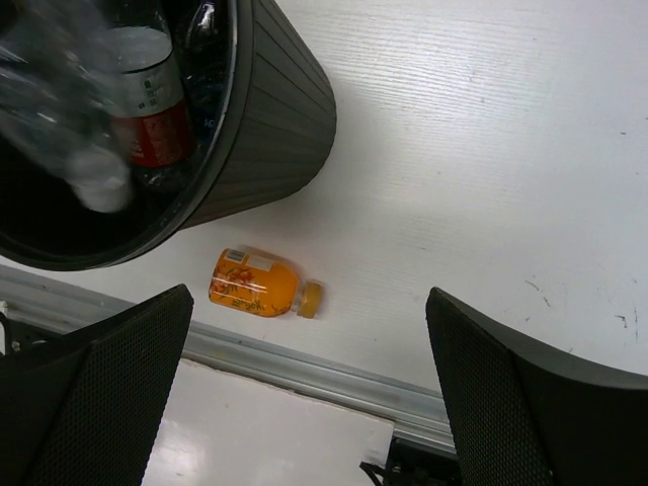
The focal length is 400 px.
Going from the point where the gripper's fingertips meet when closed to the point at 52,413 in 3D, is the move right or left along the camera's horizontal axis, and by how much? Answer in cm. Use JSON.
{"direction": "left", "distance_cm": 4.6}

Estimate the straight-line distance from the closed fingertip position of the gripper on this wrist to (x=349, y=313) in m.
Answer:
0.317

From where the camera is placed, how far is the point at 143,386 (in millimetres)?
112

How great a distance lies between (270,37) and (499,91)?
0.833 ft

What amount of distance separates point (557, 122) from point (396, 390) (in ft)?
1.070

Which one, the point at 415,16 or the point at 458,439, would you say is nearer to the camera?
the point at 458,439

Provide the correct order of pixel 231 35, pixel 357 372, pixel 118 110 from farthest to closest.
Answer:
pixel 357 372, pixel 118 110, pixel 231 35

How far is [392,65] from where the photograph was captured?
15.87 inches

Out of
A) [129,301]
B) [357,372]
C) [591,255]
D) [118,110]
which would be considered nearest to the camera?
[118,110]

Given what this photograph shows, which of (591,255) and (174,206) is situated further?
(591,255)

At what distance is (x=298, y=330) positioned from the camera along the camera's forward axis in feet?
1.579

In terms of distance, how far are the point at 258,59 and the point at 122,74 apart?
12.8 cm

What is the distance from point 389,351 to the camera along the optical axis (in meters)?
0.453

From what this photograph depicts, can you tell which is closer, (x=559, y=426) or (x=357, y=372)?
(x=559, y=426)

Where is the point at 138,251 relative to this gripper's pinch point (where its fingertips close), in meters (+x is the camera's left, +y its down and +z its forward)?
(0.090, -0.015, 0.054)

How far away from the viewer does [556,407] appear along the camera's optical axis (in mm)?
65

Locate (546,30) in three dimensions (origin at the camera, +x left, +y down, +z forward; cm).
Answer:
(-20.4, -20.1, 36.0)

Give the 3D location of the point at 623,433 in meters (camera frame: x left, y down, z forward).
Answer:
(-0.041, 0.025, 0.054)

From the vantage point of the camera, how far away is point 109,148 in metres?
0.314

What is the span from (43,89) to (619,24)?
18.57 inches

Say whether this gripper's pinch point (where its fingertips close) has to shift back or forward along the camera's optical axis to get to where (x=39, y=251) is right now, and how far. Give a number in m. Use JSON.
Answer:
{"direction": "forward", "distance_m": 0.082}

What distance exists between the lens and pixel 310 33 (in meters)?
0.422

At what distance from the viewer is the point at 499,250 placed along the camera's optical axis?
40.2 cm

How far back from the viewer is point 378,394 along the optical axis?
465 millimetres

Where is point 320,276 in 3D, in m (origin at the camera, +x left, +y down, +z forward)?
(0.004, 0.032, 0.462)

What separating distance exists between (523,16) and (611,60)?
86 millimetres

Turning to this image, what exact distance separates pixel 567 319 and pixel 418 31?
1.061 ft
